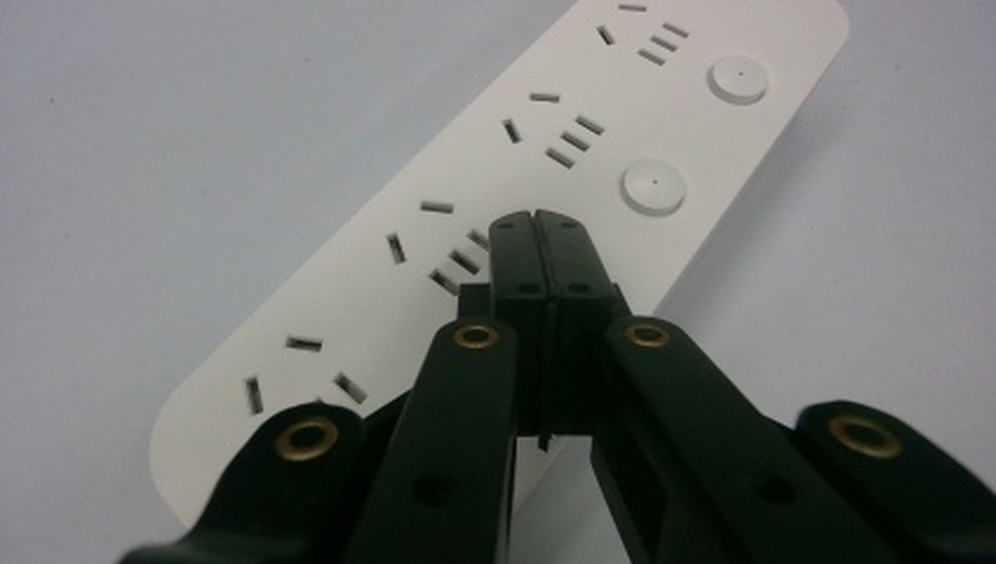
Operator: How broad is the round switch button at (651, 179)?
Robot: Something like 1.5 centimetres.
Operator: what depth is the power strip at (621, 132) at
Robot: It's roughly 13.1 centimetres from the lens.
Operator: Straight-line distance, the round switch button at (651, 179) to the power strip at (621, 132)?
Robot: Looks like 1.7 centimetres.
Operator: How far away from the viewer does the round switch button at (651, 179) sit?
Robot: It's roughly 12.3 centimetres from the lens.
